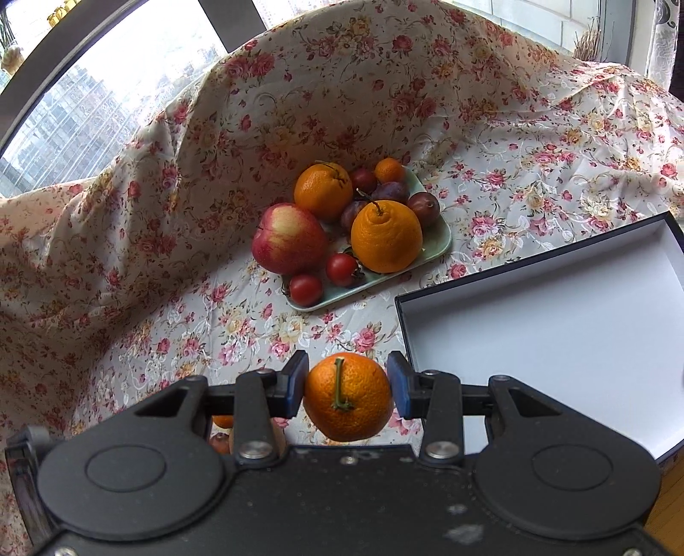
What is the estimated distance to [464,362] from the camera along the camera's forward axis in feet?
0.832

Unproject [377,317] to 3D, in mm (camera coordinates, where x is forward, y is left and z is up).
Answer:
(300, -25, -35)

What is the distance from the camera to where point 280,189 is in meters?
0.366

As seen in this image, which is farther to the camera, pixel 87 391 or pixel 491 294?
pixel 87 391

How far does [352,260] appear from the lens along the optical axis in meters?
0.309

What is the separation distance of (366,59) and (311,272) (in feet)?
0.805

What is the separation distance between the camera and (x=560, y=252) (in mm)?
234

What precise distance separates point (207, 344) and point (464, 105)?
440 millimetres

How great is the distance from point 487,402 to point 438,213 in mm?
248

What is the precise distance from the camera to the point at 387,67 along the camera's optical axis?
0.296m

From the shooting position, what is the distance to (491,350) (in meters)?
0.251

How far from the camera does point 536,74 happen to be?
36.7 centimetres

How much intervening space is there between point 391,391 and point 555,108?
482 millimetres

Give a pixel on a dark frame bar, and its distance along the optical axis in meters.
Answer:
(222, 21), 0.314 meters

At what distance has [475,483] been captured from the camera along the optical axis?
4.5 centimetres

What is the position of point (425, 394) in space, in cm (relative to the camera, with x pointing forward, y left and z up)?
(9.0, -2.2, -3.4)

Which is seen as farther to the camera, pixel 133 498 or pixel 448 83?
pixel 448 83

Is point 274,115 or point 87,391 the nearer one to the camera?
point 274,115
